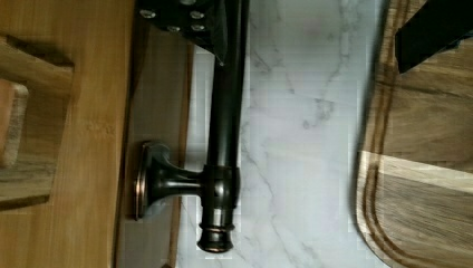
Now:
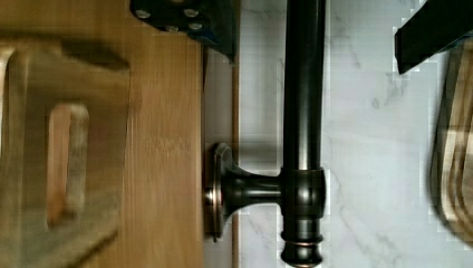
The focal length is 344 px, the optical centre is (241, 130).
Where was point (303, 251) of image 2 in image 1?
[215, 236]
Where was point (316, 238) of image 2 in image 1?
[228, 226]
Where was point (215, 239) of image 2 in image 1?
[136, 219]
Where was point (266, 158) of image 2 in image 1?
hidden
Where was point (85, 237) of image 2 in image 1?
[14, 188]
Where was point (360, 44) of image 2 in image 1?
[295, 74]
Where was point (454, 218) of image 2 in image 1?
[367, 232]
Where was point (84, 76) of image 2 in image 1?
[28, 63]
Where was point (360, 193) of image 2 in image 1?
[290, 204]
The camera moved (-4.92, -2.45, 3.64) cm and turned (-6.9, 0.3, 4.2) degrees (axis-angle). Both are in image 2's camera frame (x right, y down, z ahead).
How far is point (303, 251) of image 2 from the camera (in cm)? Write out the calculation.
In image 1: (215, 236)
Lens distortion: small
Without the rotation = (215, 236) rotated by (6.9, -0.3, -4.2) degrees = (220, 194)
Shift in x = 220 - 303 = -83 px
Pixels from centre = 220 - 241 = -21 px
Depth = (focal length * move right - pixels from centre * move ahead) / shift = (344 * (-4.92) - (-21) * 3.64) / (-83) = (-1692.48 - (-76.44)) / (-83) = -1616.04 / (-83) = 19.5 cm
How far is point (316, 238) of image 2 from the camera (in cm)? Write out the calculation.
In image 1: (228, 226)
Lens distortion: small
Without the rotation = (228, 226) rotated by (6.9, -0.3, -4.2) degrees = (232, 183)
Shift in x = 232 - 316 = -84 px
Pixels from centre = 232 - 241 = -9 px
Depth = (focal length * move right - pixels from centre * move ahead) / shift = (344 * (-4.92) - (-9) * 3.64) / (-84) = (-1692.48 - (-32.76)) / (-84) = -1659.72 / (-84) = 19.8 cm
